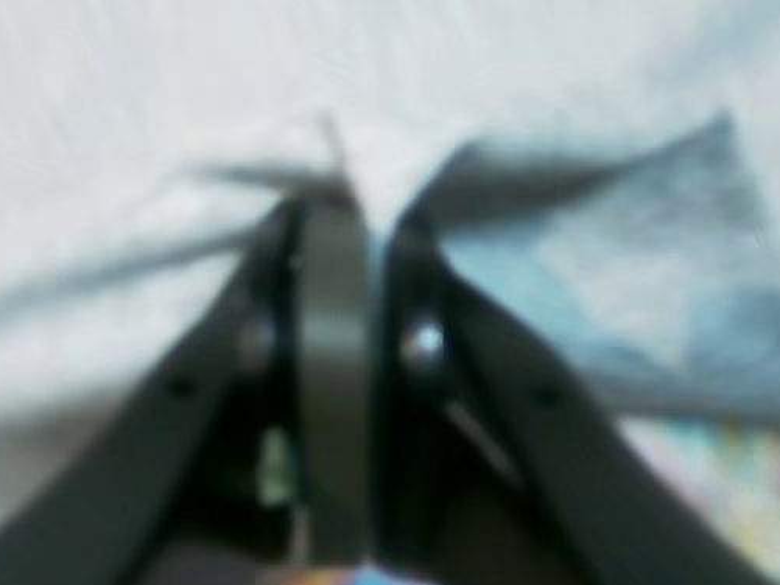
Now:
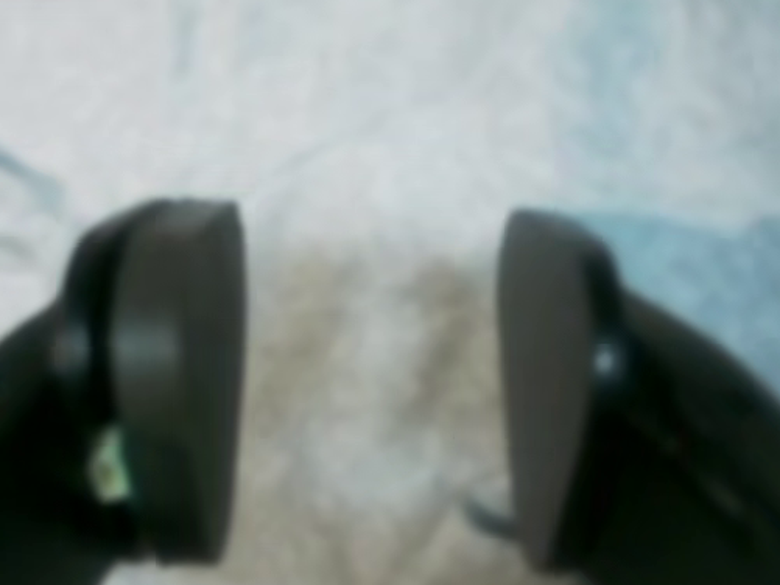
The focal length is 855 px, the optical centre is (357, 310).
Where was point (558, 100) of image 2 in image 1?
out of view
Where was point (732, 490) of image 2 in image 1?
on the gripper
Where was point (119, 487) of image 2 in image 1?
on the gripper
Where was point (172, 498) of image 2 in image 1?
on the gripper
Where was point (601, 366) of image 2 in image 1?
on the gripper
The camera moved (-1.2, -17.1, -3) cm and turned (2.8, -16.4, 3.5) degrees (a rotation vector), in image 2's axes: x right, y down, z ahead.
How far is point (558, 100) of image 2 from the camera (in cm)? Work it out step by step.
Match in image 1: out of view, so can't triangulate
Depth ≈ 20.3 cm
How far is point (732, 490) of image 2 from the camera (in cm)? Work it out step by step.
Match in image 1: it moves with the camera, so can't triangulate
Depth ≈ 7.0 cm
